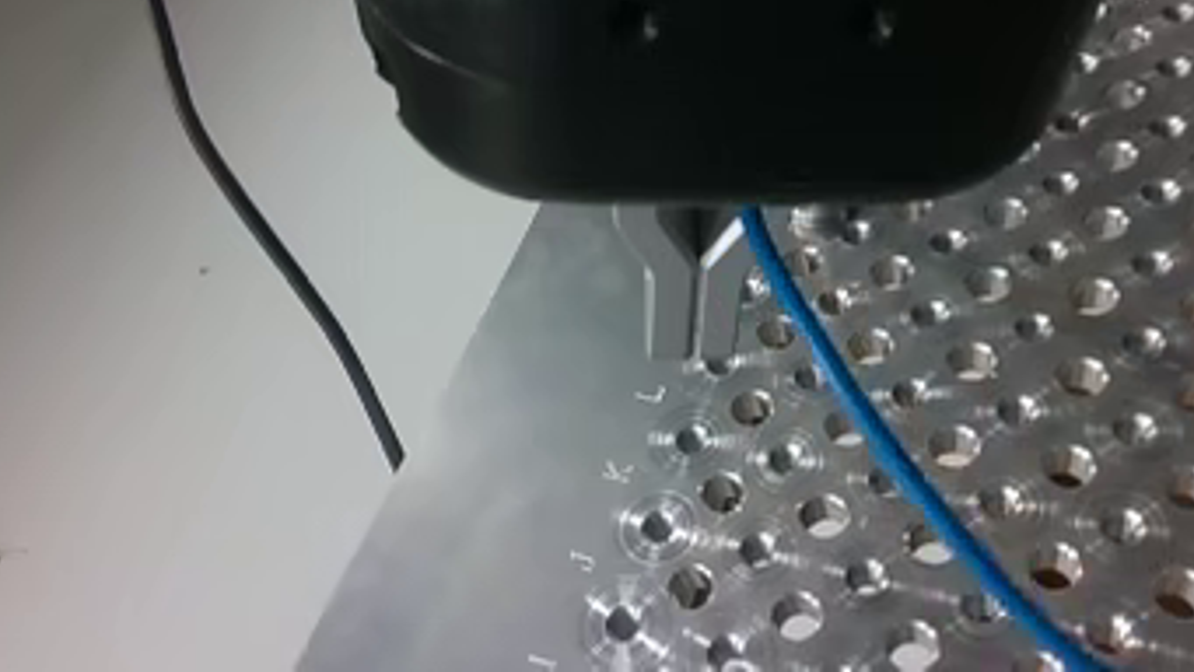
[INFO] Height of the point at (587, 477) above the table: 0.000 metres
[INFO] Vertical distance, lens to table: 0.187 metres
